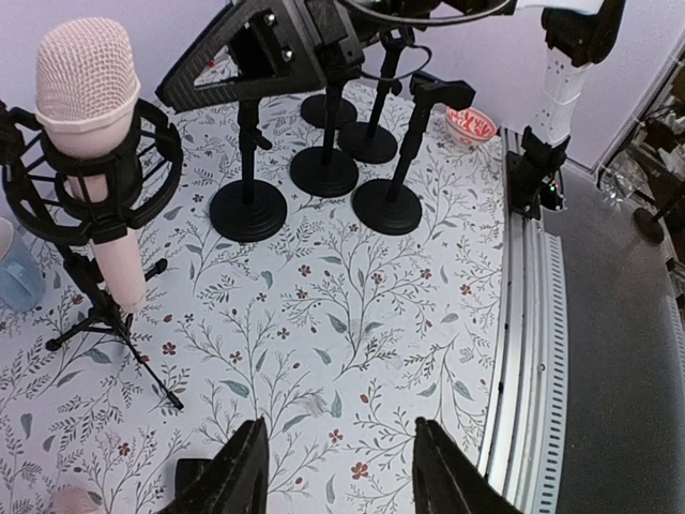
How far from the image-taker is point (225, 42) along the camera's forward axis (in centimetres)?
14.9

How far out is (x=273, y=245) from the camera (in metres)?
0.489

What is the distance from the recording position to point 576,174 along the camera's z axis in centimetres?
76.6

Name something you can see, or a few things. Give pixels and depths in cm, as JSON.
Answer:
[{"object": "microphone", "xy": [92, 102], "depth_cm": 11.4}]

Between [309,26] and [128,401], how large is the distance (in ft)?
1.282

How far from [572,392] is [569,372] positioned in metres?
0.032

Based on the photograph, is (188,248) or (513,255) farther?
(513,255)

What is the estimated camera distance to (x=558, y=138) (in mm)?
515

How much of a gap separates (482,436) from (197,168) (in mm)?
563

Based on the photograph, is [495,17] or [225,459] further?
[495,17]

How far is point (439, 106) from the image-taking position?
805 millimetres

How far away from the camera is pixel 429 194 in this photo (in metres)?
0.607

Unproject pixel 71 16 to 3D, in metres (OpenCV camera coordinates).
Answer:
(-0.413, -0.363, 0.375)

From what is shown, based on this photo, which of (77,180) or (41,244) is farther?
(41,244)

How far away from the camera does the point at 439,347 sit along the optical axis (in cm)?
43.8

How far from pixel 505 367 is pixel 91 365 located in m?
0.517

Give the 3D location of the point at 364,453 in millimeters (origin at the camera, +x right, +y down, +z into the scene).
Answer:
(27, 214, 348)

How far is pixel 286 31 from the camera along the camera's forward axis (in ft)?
0.507
